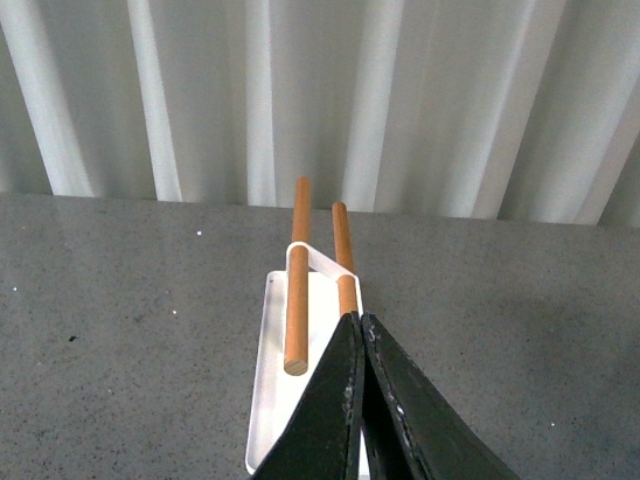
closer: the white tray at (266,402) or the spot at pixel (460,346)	The white tray at (266,402).
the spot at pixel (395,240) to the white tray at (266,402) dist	321 mm.
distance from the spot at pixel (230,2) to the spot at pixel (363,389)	589 mm.
